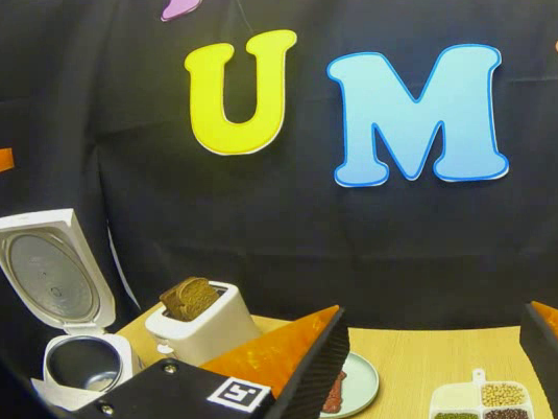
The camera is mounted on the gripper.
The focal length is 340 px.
Out of pixel [252, 52] and pixel [552, 7], which one is the farther away? Answer in a sentence.
Ranking pixel [252, 52] and pixel [552, 7] by depth, the farther comes out as pixel [252, 52].

Along the viewing direction, how far away is the green plate at [358, 385]? I need it in centimetres. Answer in a sentence.
The green plate at [358, 385] has a depth from the camera of 52.8 centimeters.

From this vantage point, how far off is the light wooden table at [430, 355]? I need it in centimetres. Answer in a sentence.
From the lens, the light wooden table at [430, 355] is about 55.0 centimeters away.

Tell me whether pixel [331, 317] is closer to the camera than pixel [449, 376]. Answer yes or no.
yes

Tell me the distance from the camera to pixel [555, 300]. I need it in centimetres. Answer in a sentence.
Seen from the camera, pixel [555, 300] lies at a depth of 49.9 centimeters.

Tell me how far into the scene pixel [349, 258] sits, measured from the camera. I need it in centimetres. Answer in a sentence.
The distance between the lens and pixel [349, 258] is 70.0 centimeters.

Tell me the distance from the camera to pixel [312, 178]. I need it in centimetres. Answer in a sentence.
Relative to the camera, pixel [312, 178] sits at a depth of 70.2 centimeters.

